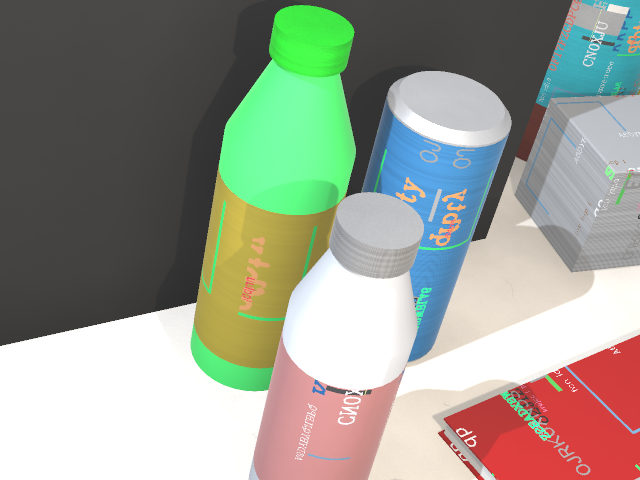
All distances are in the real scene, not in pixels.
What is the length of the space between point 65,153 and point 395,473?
19.2cm

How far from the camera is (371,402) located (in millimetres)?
397

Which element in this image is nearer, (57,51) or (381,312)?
(381,312)

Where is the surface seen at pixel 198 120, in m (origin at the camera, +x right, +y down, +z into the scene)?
(-0.050, -0.050, 0.460)

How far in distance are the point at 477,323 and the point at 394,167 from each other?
133 millimetres

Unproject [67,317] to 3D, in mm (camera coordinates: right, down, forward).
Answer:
(-113, 35, 497)

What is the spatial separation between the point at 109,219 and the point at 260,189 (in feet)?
0.265

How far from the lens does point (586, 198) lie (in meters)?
0.588

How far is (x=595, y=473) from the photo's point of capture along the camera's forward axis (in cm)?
48.2

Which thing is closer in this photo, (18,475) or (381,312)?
(381,312)

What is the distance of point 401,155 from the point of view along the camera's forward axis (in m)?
0.454

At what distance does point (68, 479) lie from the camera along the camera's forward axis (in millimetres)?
441

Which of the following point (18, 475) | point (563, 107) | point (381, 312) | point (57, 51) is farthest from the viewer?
point (563, 107)

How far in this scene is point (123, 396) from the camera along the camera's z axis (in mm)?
480

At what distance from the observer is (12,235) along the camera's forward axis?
1.482 feet

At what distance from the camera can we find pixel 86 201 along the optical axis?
18.08 inches

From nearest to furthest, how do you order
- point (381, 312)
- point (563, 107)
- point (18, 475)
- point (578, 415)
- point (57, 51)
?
point (381, 312) → point (57, 51) → point (18, 475) → point (578, 415) → point (563, 107)

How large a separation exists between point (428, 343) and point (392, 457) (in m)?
0.064

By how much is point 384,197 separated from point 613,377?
0.208 meters

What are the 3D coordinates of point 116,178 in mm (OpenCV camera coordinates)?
(-84, -25, 459)

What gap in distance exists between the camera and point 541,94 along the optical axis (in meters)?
0.657

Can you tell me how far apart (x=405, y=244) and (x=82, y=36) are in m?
0.145
